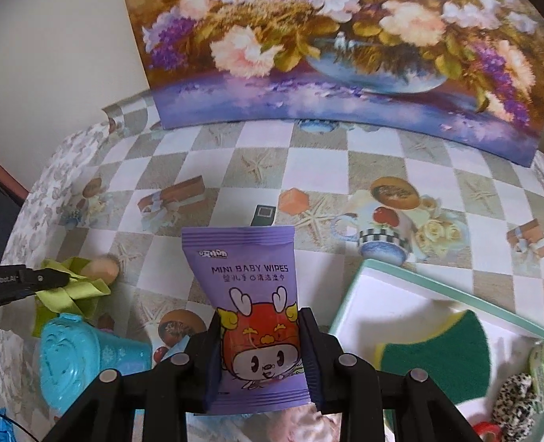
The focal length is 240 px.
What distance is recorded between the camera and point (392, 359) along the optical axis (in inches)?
4.98

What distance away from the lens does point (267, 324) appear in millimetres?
97

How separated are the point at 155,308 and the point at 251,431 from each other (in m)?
0.144

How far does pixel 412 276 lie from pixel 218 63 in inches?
12.13

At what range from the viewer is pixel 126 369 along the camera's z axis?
0.136 m

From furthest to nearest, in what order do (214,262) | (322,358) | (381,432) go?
(214,262), (322,358), (381,432)

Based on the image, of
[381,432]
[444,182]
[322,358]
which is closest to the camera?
[381,432]

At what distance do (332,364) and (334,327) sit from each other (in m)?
0.080

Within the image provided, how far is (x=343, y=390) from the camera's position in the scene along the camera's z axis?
0.061m

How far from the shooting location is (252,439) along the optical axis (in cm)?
13.3

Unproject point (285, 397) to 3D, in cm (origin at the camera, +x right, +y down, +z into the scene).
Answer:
(0.7, 8.0, 9.0)

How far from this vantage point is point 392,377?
6.6cm

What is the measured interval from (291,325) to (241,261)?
0.037 metres

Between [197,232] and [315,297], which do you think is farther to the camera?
[315,297]

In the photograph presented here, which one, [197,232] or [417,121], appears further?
[417,121]

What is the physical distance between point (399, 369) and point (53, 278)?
28.8 cm

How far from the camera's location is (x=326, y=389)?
62 millimetres

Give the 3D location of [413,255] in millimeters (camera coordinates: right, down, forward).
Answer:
(126, 27, 188)

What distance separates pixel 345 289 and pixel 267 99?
24.0 cm

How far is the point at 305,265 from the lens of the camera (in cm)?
20.2

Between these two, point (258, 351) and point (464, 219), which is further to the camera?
point (464, 219)

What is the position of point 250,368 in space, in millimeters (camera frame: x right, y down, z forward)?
(-9, 63, 91)

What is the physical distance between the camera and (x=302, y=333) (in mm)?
98
